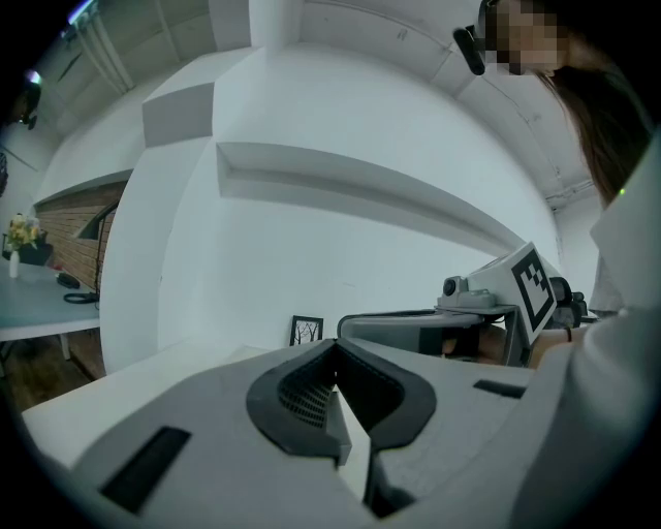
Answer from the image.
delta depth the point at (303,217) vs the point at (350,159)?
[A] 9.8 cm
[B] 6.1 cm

[A] 9.8 cm

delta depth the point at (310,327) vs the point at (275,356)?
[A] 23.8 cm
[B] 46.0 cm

[B] 46.0 cm

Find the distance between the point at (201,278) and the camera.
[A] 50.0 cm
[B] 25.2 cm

[A] 50.0 cm

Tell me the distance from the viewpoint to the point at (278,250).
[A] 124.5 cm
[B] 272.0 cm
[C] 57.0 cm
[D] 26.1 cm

[C] 57.0 cm

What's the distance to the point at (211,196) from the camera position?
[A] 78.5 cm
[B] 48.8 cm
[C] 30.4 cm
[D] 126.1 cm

[B] 48.8 cm

